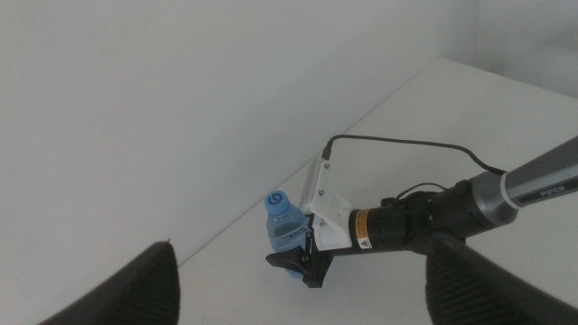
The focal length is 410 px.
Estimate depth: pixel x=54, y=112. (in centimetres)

47.5 cm

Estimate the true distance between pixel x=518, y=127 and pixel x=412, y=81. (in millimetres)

241 mm

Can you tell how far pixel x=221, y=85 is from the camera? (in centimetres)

59.7 cm

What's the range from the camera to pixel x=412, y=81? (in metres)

0.866 m

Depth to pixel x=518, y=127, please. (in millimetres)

700 mm

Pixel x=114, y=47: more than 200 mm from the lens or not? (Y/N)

Y

